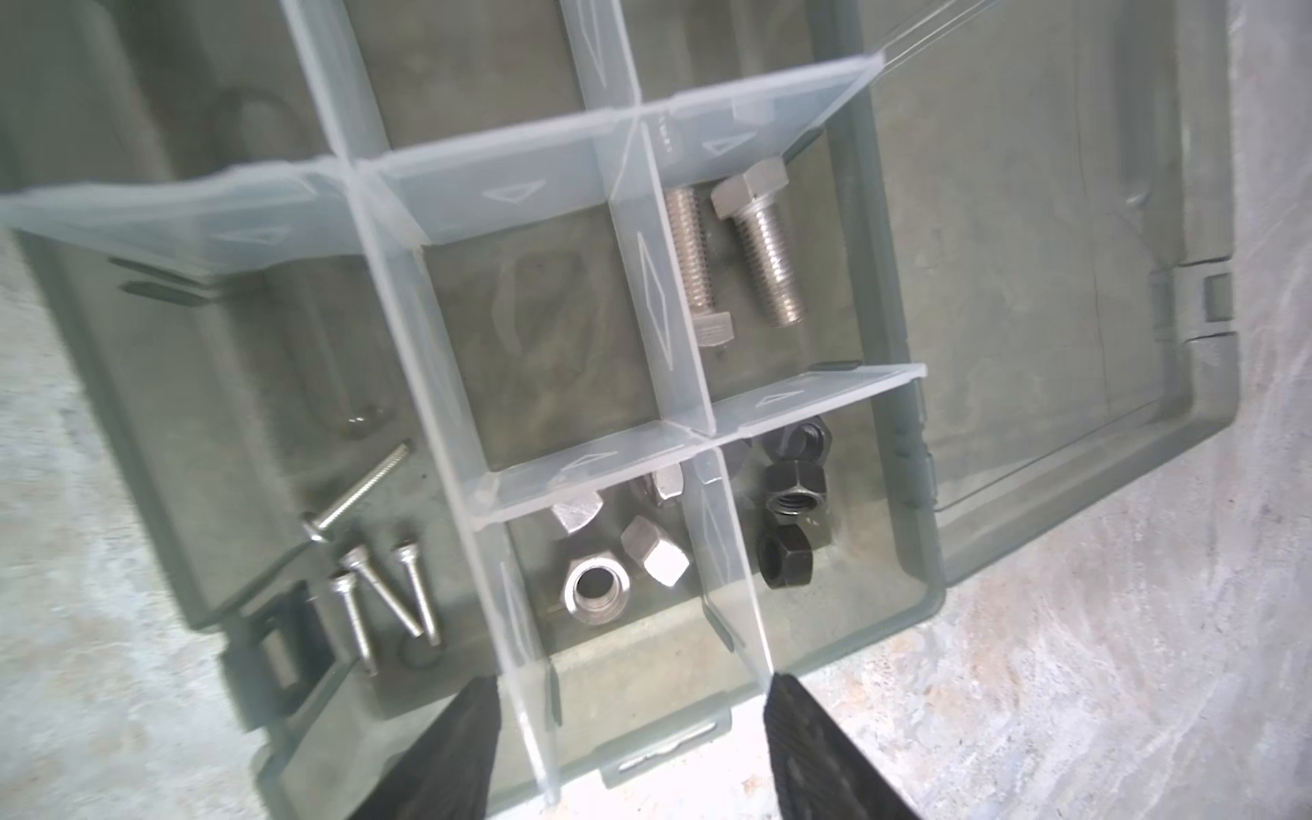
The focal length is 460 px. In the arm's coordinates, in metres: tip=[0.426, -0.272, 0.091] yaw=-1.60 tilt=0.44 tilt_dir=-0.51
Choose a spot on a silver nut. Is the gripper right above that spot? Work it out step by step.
Silver nut: at (649, 544)
Spot straight below the gripper: (588, 571)
Gap right in the picture ≈ 0.022 m
Gap up in the picture ≈ 0.008 m
Picture right, in the arm's axes = (cos(yaw), sin(yaw)) = (cos(-1.60), sin(-1.60)) = (-0.029, -1.000)
Picture up, in the arm's axes = (-sin(yaw), cos(yaw)) = (1.000, -0.029)
Move = gap right · picture right + gap up · picture up = 0.022 · (-0.029, -1.000) + 0.008 · (1.000, -0.029) = (0.007, -0.022) m
New position = tip + move = (0.426, -0.272) + (0.007, -0.022) = (0.433, -0.294) m
Distance to move = √(0.007² + (-0.022)²) = 0.023 m
Lined up (within 0.02 m)? 0.023 ≥ 0.02, so no
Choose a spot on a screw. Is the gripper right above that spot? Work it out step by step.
Screw: at (311, 522)
Spot straight below the gripper: (588, 571)
Gap right in the picture ≈ -0.088 m
Gap up in the picture ≈ 0.020 m
Picture right, in the arm's axes = (cos(yaw), sin(yaw)) = (cos(-1.60), sin(-1.60)) = (-0.029, -1.000)
Picture up, in the arm's axes = (-sin(yaw), cos(yaw)) = (1.000, -0.029)
Move = gap right · picture right + gap up · picture up = -0.088 · (-0.029, -1.000) + 0.020 · (1.000, -0.029) = (0.023, 0.087) m
New position = tip + move = (0.426, -0.272) + (0.023, 0.087) = (0.449, -0.185) m
Distance to move = √(0.023² + 0.087²) = 0.090 m
Lined up (within 0.02 m)? 0.090 ≥ 0.02, so no
